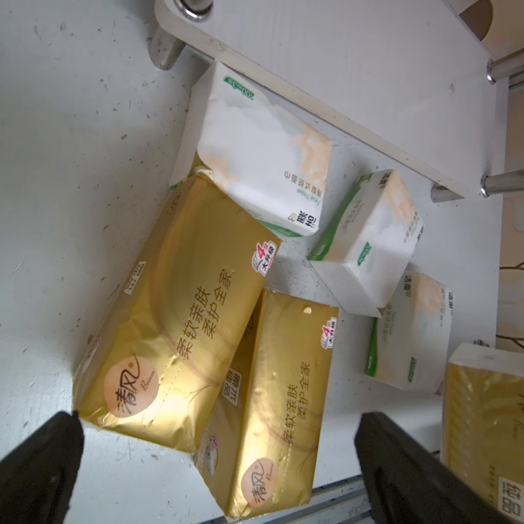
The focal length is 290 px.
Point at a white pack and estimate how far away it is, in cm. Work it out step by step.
Position in the image: (263, 155)
Opposite edges: (187, 118), (325, 184)
Apparent size = √((325 − 187)² + (184 − 118)²) = 153 px
True size ≈ 13.3 cm
Depth = focal length × true size / apparent size = 290 × 13.3 / 153 = 25.2 cm
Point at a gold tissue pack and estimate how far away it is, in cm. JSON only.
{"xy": [150, 374], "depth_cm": 17.0}
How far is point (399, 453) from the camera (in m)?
0.07
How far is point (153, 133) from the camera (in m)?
0.25
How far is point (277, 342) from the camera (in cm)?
22.3
